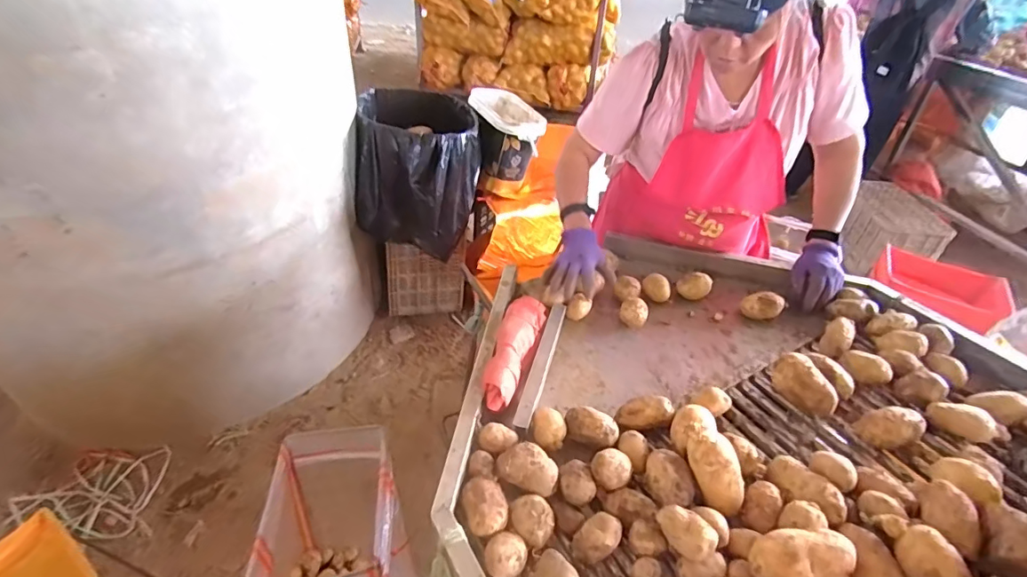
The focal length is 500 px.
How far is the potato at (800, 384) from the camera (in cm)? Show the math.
Edges: (777, 359), (832, 414)
Actual size: about 13.1 cm
Apparent size = sqrt((832 - 777)^2 + (414 - 359)^2) = 78 px
Distance from the camera = focal length * actual size / apparent size = 500 * 13.1 / 78 = 84.0 cm
